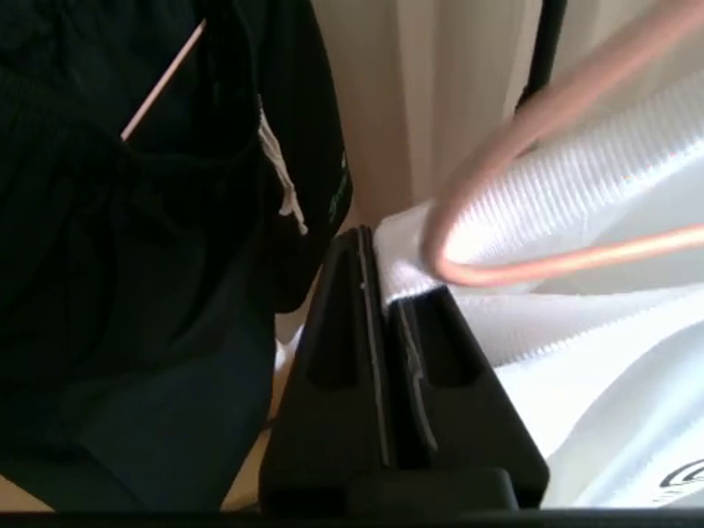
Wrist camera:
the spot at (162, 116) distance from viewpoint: 33.2 cm
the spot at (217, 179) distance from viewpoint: 31.2 cm
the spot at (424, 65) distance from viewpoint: 67.3 cm
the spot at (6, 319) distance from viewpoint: 23.5 cm
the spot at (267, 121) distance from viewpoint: 37.7 cm
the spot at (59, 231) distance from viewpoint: 24.9 cm
